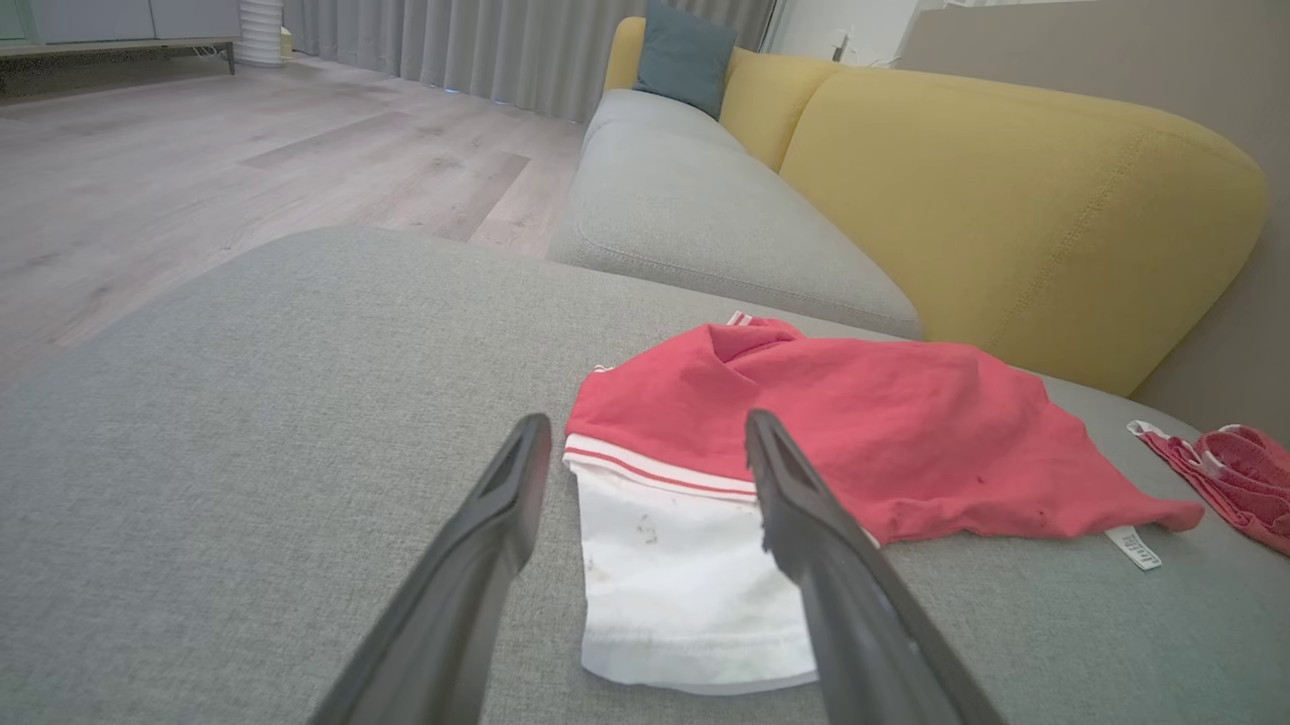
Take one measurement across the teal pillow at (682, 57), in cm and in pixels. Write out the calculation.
Real size ~ 42.7 cm
Opposite edges: (642, 49), (725, 67)
Apparent size = sqrt((725 - 642)**2 + (67 - 49)**2) = 85 px
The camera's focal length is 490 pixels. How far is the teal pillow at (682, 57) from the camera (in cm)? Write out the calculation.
Depth = focal length * real size / apparent size = 490 * 42.7 / 85 = 246.2 cm
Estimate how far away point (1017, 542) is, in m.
0.276
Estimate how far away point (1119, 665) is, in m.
0.230
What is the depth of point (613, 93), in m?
2.287
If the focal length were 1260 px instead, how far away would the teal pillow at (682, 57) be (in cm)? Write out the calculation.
Depth = focal length * real size / apparent size = 1260 * 42.7 / 85 = 633.0 cm
